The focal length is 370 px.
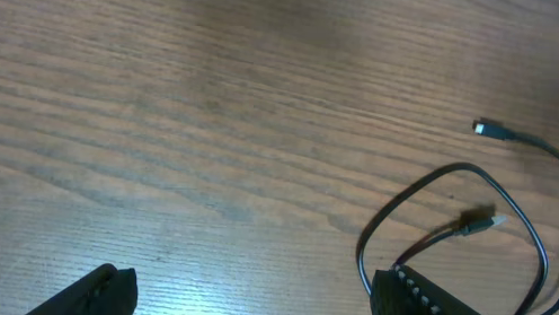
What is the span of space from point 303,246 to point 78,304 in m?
0.215

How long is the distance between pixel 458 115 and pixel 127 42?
0.256 m

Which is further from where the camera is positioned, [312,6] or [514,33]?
[514,33]

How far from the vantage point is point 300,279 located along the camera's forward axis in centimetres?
27.5

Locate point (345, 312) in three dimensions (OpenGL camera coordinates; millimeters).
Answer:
(50, -119, -285)

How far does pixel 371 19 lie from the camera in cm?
28.2

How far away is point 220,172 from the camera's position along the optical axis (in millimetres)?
258

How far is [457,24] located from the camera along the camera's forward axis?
29.9 centimetres

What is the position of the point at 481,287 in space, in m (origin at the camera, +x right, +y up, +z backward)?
(0.167, -0.108, -0.313)

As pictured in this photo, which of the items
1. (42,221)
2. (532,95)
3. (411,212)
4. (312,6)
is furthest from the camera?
(532,95)

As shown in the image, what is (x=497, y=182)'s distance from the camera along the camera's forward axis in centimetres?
31.2

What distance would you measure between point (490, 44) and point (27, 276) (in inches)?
15.21

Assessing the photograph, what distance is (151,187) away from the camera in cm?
24.7

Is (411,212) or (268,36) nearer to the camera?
(268,36)

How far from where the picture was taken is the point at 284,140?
0.268 metres

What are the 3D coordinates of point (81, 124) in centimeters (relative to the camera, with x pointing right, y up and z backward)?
(-13.2, 2.2, -23.5)

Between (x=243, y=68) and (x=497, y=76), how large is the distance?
20.9 cm

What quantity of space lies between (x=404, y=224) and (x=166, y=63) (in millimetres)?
216

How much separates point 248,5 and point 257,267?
188 mm

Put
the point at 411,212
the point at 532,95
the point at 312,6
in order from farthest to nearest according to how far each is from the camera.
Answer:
the point at 532,95 > the point at 411,212 > the point at 312,6

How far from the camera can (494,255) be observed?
1.031ft

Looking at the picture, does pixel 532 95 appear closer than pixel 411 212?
No

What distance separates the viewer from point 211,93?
0.255 m
